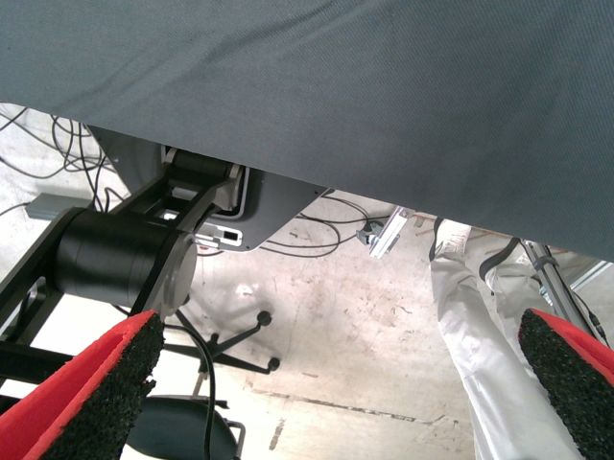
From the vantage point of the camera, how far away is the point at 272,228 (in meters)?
1.024

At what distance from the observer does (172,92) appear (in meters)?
0.187

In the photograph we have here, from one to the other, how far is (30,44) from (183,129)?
78 mm

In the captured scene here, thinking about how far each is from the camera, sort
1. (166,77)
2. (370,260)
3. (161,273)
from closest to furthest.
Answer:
(166,77) < (161,273) < (370,260)

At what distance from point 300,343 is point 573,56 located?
6.578 ft

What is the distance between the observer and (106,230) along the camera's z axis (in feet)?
1.596

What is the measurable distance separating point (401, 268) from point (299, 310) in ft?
1.861

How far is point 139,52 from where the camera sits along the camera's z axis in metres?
0.174

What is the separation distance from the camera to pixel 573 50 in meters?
0.159

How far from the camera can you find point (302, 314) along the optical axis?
187.7 centimetres

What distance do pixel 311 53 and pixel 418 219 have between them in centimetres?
131.5

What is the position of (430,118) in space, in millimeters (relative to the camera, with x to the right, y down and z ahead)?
(61, -60, 185)

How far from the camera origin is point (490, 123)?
18.4cm

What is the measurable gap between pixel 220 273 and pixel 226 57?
1636 mm

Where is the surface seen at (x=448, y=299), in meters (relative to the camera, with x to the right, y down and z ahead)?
(0.443, 0.200, 1.176)

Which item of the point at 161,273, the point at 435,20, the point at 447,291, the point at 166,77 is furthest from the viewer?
the point at 447,291

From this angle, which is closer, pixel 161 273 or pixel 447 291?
pixel 161 273

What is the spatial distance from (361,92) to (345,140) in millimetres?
26

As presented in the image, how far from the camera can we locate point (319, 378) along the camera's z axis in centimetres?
226.5

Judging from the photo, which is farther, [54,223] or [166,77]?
[54,223]

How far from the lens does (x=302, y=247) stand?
1.581 metres

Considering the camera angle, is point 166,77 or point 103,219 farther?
point 103,219

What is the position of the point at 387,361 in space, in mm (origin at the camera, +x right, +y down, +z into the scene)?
(439, 709, 2093)
